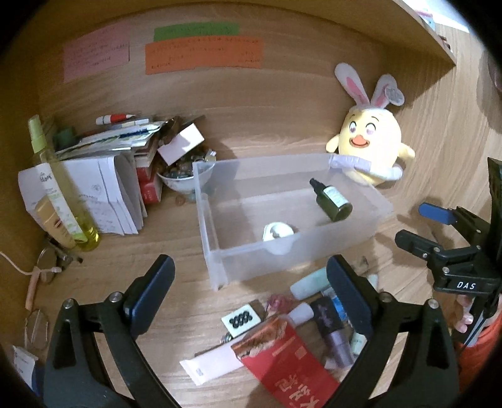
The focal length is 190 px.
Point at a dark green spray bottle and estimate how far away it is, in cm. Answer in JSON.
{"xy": [333, 204], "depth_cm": 27.9}
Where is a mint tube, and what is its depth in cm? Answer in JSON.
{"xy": [308, 284], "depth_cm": 20.6}
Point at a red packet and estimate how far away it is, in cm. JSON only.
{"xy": [288, 358], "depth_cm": 12.5}
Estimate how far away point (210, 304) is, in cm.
19.5
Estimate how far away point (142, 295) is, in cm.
6.8
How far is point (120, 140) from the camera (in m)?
0.20
